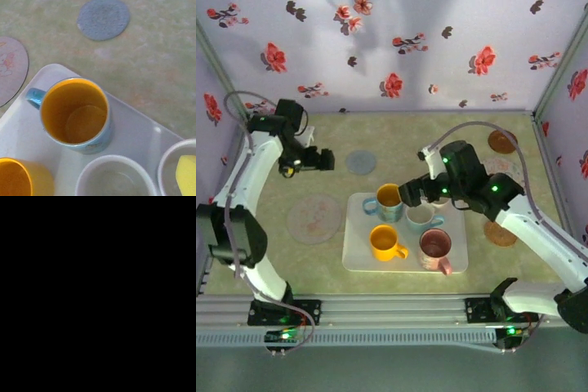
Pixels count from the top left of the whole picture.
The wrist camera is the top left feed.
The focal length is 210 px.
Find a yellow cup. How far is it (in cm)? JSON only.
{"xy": [1, 188], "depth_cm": 30.7}
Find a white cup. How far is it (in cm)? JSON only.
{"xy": [115, 188], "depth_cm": 29.9}
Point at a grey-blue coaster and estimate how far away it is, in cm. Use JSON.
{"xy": [103, 18], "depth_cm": 42.6}
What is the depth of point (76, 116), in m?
0.35
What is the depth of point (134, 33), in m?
0.40
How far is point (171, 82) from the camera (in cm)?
34.7
